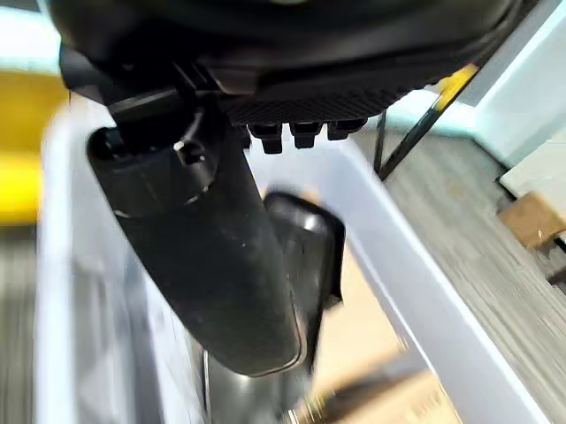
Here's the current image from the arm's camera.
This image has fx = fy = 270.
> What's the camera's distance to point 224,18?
Around 4.0 centimeters
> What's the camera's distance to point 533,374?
Around 82.5 centimeters
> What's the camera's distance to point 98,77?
Around 4.8 centimeters
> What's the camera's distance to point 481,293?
Around 98.7 centimeters
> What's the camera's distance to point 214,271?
Around 6.2 centimeters
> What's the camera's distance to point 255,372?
Around 9.3 centimeters
